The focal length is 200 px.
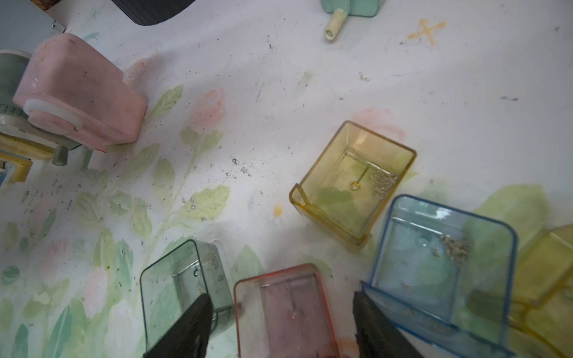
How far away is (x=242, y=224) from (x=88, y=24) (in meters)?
0.479

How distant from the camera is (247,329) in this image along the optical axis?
0.135 meters

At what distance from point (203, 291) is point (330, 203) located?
0.112 m

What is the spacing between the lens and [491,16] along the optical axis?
0.144 meters

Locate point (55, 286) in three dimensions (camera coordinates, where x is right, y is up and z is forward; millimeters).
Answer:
(-228, -93, 202)

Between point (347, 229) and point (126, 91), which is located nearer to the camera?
point (347, 229)

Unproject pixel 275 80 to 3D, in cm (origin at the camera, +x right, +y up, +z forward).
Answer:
(-0.5, 9.4, 18.8)

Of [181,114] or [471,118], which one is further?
[181,114]

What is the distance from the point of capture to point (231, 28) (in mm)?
231

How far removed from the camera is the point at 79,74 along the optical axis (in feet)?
0.576

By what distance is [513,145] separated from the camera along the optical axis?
4.66 inches

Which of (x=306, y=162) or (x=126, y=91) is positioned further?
(x=126, y=91)

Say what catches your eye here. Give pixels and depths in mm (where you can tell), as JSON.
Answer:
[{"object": "blue tray", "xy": [440, 266], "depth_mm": 112}, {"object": "yellow tray", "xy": [354, 183], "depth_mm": 139}, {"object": "clear pink sharpener tray", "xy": [285, 309]}, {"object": "green tray", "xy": [183, 288], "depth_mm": 157}]

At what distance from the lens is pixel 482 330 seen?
89mm

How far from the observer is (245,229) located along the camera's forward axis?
0.511ft

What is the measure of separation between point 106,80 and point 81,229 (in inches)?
5.77

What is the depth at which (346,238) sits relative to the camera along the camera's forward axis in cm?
12.5

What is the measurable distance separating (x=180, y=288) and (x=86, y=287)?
109mm
